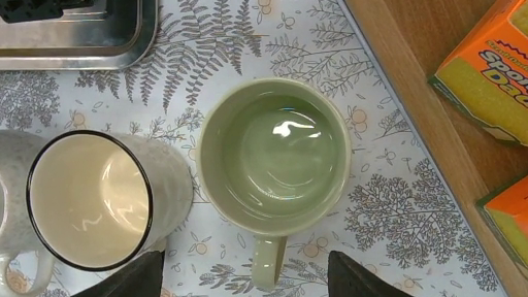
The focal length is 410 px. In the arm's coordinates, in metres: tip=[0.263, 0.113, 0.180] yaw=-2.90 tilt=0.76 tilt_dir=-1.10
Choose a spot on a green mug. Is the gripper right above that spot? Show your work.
Green mug: pixel (273, 150)
Spot straight below the gripper: (280, 217)
Offset right in the picture ≈ -0.016 m
Offset up in the picture ≈ 0.041 m
Picture right, in the arm's axes = (cos(yaw), sin(yaw)) = (cos(-2.90), sin(-2.90)) = (-0.971, -0.239)
Picture up, in the arm's axes = (-sin(yaw), cos(yaw)) = (0.239, -0.971)
Move = offset right × picture right + offset up × picture up = -0.016 × (-0.971, -0.239) + 0.041 × (0.239, -0.971) = (0.025, -0.036) m
Target = tip + move = (0.263, 0.113) + (0.025, -0.036) = (0.288, 0.077) m
Distance to move = √(0.025² + (-0.036)²) = 0.044 m
Lined up (within 0.02 m)? 0.044 ≥ 0.02, so no
